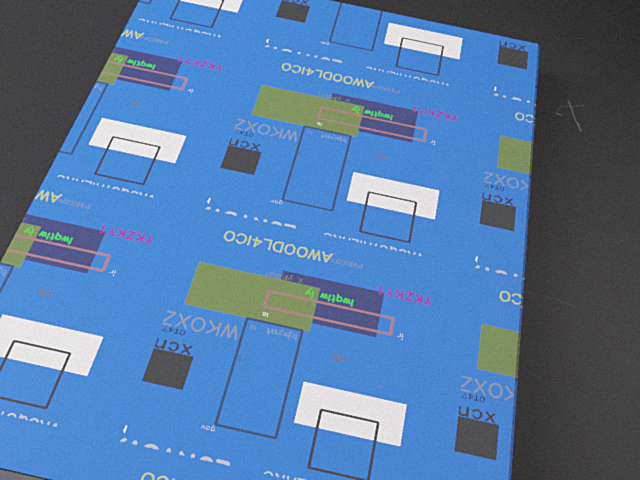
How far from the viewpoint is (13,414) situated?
0.952ft

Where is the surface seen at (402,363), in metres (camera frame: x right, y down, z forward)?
(0.025, 0.038, 0.318)

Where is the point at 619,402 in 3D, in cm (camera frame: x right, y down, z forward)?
(9.6, 5.2, 33.4)

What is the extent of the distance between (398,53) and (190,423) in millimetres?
191

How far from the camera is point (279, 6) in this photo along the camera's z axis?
432 millimetres

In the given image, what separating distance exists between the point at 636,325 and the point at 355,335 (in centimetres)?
10.3

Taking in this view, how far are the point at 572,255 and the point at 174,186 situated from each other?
14.4 cm

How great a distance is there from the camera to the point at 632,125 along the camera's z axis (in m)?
0.429

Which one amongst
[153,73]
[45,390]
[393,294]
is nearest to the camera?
[45,390]

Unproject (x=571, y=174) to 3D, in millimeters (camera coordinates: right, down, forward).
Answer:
(98, -25, 405)

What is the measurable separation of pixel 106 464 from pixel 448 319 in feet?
0.379

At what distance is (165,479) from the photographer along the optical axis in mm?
282

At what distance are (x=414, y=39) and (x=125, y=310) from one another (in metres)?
0.180

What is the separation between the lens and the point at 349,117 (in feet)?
1.282

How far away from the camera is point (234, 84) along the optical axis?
39.6 centimetres

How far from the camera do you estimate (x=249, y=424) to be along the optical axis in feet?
0.974

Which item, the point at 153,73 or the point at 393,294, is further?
the point at 153,73

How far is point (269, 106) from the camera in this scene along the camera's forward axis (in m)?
0.390

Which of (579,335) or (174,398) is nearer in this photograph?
(174,398)

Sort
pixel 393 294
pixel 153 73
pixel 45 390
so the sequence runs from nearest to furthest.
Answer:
pixel 45 390 < pixel 393 294 < pixel 153 73

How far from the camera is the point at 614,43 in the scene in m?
0.466

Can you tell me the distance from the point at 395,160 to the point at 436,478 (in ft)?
0.421

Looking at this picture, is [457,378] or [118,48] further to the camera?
[118,48]
